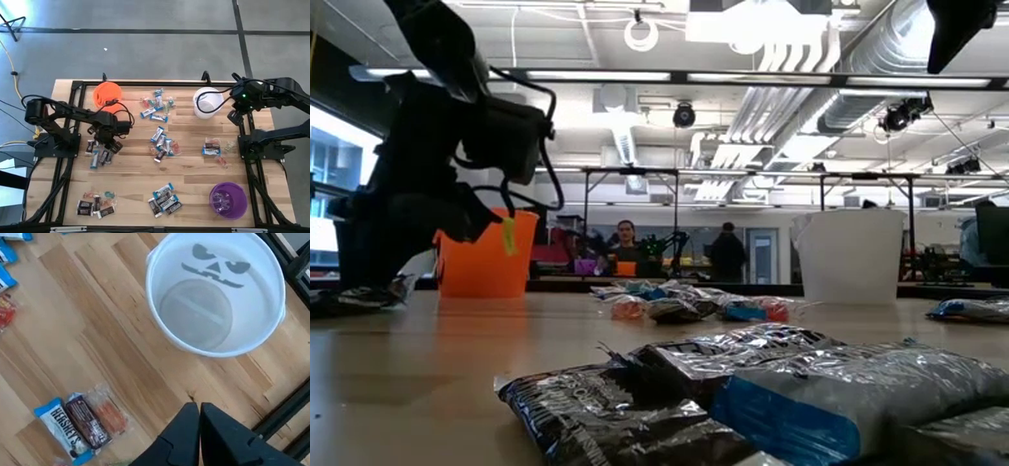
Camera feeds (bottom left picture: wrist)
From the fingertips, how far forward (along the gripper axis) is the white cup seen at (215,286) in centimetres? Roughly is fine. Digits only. 31
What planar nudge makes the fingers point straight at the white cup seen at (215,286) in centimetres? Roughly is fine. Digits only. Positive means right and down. 4, -3
